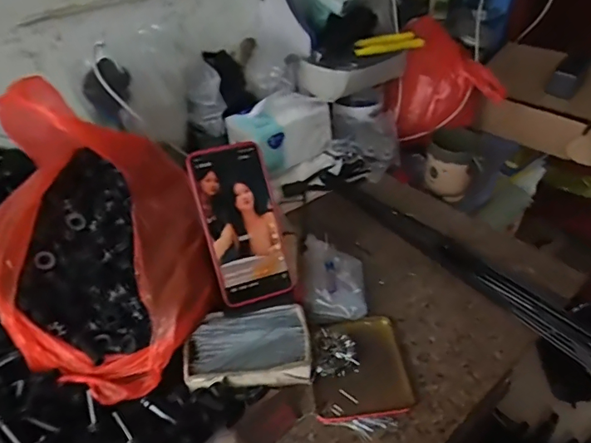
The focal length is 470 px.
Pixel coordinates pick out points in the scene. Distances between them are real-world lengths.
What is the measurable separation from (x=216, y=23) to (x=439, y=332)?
0.629 meters

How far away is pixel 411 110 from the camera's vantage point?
0.896 meters

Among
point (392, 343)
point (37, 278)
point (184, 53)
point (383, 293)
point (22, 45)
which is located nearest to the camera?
point (37, 278)

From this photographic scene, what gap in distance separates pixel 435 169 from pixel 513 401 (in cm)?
90.5

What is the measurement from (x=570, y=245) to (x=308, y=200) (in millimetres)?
1186

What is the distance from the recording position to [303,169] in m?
0.779

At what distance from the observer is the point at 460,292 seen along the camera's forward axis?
576mm

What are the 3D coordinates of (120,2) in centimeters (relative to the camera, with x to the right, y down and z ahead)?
(-24.8, -31.1, 71.4)

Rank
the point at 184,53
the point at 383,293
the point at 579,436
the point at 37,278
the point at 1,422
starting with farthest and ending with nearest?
the point at 579,436
the point at 184,53
the point at 383,293
the point at 37,278
the point at 1,422

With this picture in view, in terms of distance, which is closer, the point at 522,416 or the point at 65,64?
the point at 65,64

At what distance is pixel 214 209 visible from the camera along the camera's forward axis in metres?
0.488

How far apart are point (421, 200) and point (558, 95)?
544 mm

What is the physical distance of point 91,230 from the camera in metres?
0.501

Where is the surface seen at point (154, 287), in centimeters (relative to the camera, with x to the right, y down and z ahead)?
(-13.6, 6.4, 45.9)

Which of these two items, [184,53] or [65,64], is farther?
[184,53]

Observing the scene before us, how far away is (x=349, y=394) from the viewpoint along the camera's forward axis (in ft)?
1.549

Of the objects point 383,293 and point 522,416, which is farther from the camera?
point 522,416

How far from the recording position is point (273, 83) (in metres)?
0.783

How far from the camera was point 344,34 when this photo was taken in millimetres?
864

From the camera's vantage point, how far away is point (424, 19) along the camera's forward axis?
0.964m

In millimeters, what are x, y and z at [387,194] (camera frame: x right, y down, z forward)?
(152, -43, 764)

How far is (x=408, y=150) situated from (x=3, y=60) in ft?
2.354

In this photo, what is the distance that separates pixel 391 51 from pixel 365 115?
114 mm
